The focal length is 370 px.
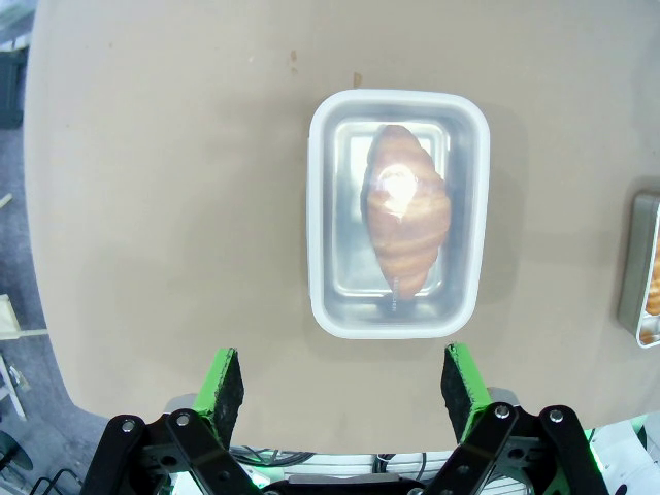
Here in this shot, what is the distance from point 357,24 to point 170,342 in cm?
36.4

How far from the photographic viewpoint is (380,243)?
301mm

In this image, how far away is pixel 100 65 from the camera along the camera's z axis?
0.953 ft

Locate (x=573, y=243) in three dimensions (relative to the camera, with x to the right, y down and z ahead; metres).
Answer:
(0.251, -0.009, 0.329)

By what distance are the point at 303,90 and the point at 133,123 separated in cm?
16.5

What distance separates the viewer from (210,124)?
1.010 ft

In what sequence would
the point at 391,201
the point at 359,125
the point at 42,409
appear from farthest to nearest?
the point at 42,409 > the point at 359,125 > the point at 391,201

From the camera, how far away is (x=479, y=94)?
29.4cm

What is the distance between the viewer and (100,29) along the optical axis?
27.9 centimetres

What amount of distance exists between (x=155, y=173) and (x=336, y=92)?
0.599 ft

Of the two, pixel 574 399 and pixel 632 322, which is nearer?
pixel 632 322

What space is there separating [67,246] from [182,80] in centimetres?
22.2

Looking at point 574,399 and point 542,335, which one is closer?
point 542,335

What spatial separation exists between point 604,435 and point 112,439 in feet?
2.83

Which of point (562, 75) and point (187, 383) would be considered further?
point (187, 383)

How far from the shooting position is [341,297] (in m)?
0.35

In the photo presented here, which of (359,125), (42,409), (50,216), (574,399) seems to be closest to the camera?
(359,125)

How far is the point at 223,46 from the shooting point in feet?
0.94

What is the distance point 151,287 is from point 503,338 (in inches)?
14.62

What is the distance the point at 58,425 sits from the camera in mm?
1515

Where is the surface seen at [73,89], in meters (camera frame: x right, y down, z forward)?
(-0.265, -0.170, 0.297)

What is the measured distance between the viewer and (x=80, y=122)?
30.7 cm

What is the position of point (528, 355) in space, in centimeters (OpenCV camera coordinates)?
(22.1, 11.4, 36.6)
